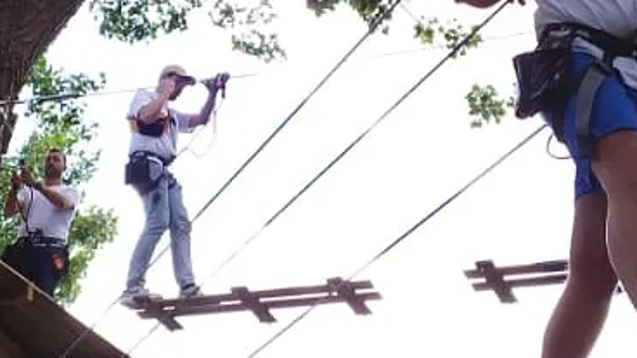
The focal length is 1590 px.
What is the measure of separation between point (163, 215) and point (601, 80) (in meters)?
4.56

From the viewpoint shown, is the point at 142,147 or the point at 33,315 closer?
the point at 33,315

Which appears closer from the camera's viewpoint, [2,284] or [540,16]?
[540,16]

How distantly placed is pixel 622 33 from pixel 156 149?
4550 mm

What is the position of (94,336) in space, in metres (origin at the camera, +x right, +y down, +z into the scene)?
(-0.96, 0.67, 6.82)

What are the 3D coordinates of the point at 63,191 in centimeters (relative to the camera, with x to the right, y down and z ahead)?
(-127, 6, 792)

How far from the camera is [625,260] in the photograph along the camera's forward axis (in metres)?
3.27

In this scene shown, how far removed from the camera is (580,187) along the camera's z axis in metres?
3.52

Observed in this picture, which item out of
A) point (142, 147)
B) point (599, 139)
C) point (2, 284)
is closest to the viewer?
point (599, 139)

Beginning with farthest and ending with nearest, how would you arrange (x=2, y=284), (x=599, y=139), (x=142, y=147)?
(x=142, y=147)
(x=2, y=284)
(x=599, y=139)

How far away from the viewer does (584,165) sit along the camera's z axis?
350cm

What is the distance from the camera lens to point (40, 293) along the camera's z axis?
6.46 m

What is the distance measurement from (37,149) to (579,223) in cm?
1356

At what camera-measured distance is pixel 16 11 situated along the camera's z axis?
7704mm

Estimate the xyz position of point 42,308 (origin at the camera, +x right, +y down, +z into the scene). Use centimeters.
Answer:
(-113, 53, 650)

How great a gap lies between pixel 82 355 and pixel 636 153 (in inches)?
164

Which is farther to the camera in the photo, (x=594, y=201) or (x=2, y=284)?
(x=2, y=284)

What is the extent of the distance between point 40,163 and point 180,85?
28.8 ft

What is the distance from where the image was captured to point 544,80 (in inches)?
137

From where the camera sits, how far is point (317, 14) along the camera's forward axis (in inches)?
471

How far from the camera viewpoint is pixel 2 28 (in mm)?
7639

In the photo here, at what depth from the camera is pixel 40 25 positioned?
7742 mm

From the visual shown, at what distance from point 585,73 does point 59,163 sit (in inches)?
206
